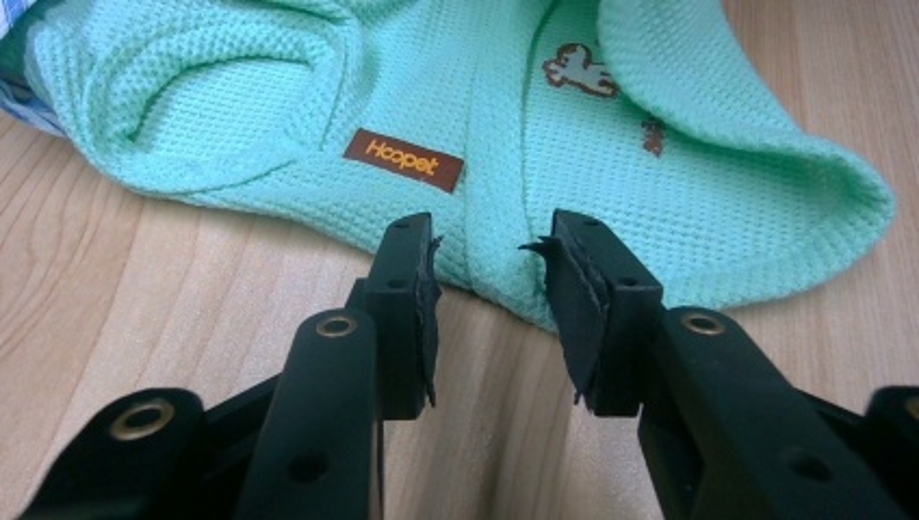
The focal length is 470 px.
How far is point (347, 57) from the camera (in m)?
0.140
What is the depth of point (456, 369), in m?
0.104
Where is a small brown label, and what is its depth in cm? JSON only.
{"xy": [397, 157], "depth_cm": 12.4}
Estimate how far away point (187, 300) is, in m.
0.112
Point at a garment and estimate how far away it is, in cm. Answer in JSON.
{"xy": [603, 111], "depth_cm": 13.1}
